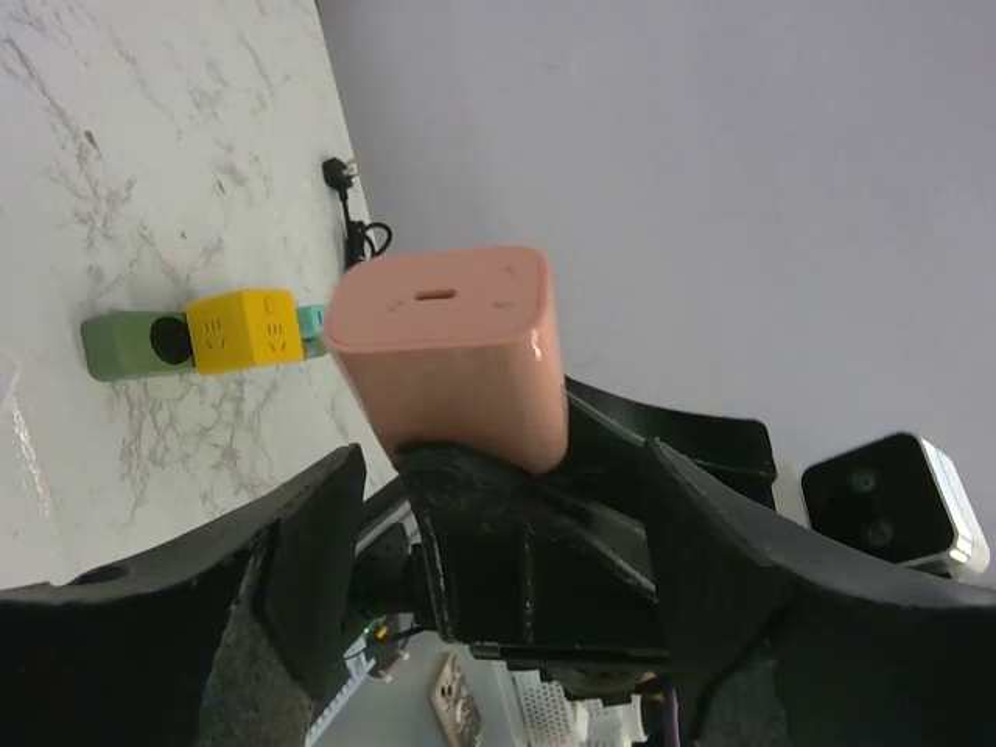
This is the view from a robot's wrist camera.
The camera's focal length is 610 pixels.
(1) The plug or the pink block seen at (452, 350): which is farther from the fingertips of the gripper?
Solution: plug
(2) Which horizontal direction in the frame leads the strip to the pink block seen at (452, 350)?
Solution: right
(3) Would a robot that picked up the pink block seen at (452, 350) and carried it to the strip need to move it farther from the camera or closer to the camera?
Solution: farther
